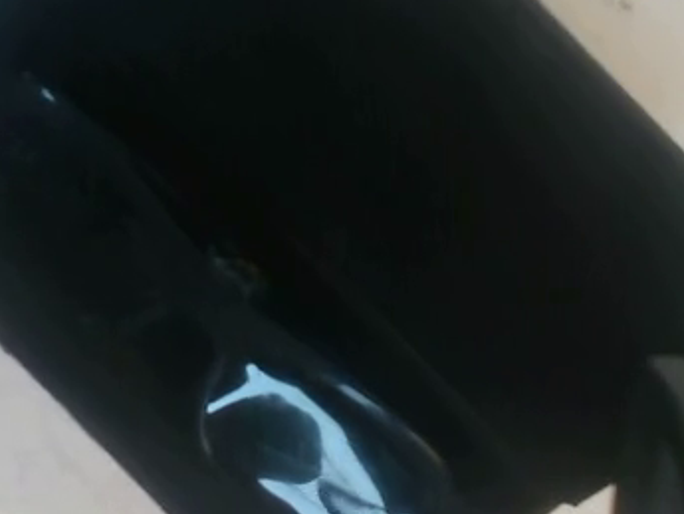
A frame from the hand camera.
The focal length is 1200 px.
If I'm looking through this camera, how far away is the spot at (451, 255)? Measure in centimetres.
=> Its depth is about 25.9 cm.
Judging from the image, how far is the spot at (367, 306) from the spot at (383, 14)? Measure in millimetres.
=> Close to 62 mm.
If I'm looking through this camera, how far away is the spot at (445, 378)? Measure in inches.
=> That's 10.3 in.
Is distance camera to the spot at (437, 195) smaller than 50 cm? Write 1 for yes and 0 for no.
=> 1
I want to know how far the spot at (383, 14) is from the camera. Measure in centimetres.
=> Depth: 25.4 cm.
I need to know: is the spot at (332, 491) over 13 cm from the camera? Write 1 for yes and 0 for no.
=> 1
